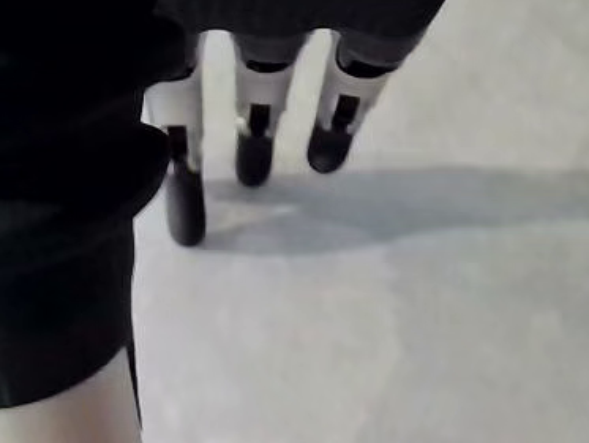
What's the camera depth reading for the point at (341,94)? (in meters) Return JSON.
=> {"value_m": 0.147}
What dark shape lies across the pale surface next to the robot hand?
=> A shadow
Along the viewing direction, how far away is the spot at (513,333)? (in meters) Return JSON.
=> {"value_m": 0.214}
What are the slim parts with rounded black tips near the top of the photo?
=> Robot fingers
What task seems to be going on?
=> No clear task can be made out, as the robot hand is just held over a bare pale surface with no object in its grip.
